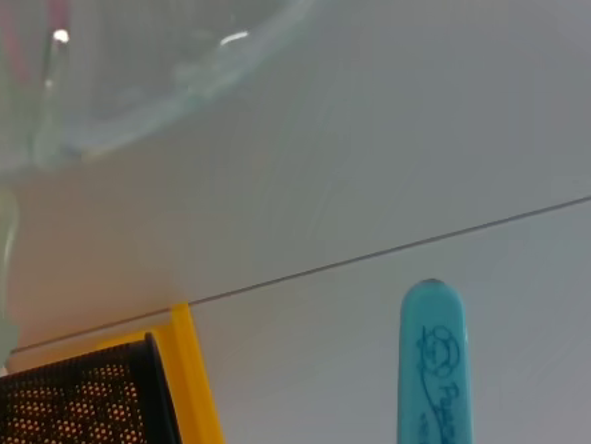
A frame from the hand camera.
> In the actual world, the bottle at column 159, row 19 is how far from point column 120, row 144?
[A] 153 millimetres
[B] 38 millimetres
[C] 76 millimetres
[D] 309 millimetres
C
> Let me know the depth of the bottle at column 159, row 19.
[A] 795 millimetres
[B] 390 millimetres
B
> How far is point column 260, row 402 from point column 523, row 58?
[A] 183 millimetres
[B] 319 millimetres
B
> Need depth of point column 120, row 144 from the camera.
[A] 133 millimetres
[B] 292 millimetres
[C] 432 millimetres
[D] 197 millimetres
C
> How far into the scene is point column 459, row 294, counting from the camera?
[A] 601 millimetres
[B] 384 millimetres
A
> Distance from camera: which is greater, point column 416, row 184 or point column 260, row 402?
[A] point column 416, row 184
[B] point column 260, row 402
B
